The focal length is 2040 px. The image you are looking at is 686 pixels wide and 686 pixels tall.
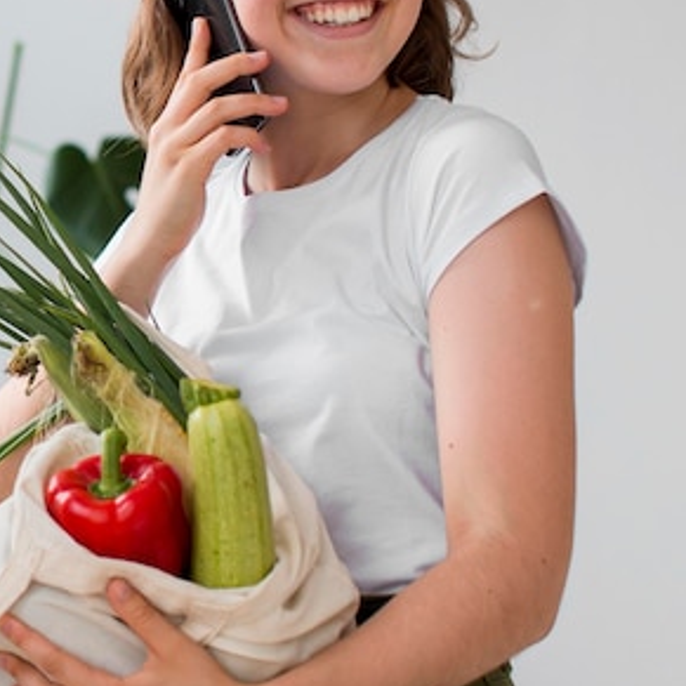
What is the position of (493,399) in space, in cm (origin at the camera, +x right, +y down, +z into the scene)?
(8, 3, 111)

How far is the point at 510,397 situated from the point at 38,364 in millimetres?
279

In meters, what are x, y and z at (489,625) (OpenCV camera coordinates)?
(0.08, 0.15, 1.07)

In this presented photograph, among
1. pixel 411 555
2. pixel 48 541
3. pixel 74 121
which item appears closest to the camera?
pixel 48 541

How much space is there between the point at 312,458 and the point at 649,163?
7.62 feet

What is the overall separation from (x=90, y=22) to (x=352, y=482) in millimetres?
2152

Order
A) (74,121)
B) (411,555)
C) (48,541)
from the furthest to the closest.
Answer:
(74,121)
(411,555)
(48,541)

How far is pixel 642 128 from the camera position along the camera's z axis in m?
3.42

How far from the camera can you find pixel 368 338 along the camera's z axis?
3.96 ft

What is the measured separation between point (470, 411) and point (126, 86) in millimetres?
516

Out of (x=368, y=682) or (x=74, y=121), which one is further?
(x=74, y=121)

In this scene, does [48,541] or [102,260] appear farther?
[102,260]

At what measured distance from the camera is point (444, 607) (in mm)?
1059

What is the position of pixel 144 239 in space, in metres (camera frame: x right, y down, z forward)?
(-0.13, -0.07, 1.32)

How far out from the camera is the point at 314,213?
128cm

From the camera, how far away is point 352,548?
3.93 feet

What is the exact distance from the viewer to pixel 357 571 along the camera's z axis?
1196mm

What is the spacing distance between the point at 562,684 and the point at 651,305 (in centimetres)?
66

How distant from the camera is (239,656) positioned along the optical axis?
3.37ft

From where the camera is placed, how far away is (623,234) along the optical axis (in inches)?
135

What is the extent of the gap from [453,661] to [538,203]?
0.89 feet

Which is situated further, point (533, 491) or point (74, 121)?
point (74, 121)

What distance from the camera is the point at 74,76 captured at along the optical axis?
3235 mm
